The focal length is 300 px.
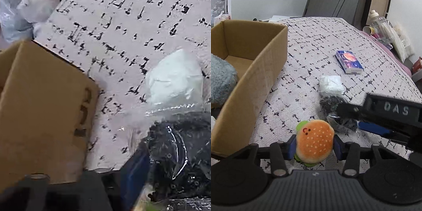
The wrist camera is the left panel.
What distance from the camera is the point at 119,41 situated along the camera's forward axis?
0.986 feet

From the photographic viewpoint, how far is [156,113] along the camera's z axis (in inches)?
7.71

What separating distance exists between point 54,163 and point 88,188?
0.16 meters

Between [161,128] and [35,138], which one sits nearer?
[161,128]

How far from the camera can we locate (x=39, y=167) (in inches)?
9.23

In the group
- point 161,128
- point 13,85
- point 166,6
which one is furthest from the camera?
point 166,6

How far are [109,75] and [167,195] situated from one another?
0.556 feet

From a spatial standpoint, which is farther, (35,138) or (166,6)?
(166,6)

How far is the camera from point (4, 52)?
277 mm

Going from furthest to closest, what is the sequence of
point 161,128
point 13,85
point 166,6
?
point 166,6, point 13,85, point 161,128

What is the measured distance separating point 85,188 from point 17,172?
14.7cm

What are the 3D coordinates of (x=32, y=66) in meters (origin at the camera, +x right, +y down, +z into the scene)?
(-0.063, -0.031, 0.243)

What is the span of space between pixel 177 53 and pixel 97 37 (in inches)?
6.04

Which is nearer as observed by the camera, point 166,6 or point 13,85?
point 13,85

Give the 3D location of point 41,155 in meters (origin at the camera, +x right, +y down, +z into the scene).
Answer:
(-0.053, 0.040, 0.238)

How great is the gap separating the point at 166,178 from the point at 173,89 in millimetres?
67

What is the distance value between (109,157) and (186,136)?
0.374 feet

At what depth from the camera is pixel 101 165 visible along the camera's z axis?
25.5 centimetres

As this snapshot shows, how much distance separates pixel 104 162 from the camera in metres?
0.25

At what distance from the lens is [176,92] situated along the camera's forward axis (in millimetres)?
187

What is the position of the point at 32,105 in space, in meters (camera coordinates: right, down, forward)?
(-0.061, 0.001, 0.238)

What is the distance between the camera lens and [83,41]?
354 mm

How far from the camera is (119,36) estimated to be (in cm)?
30.4
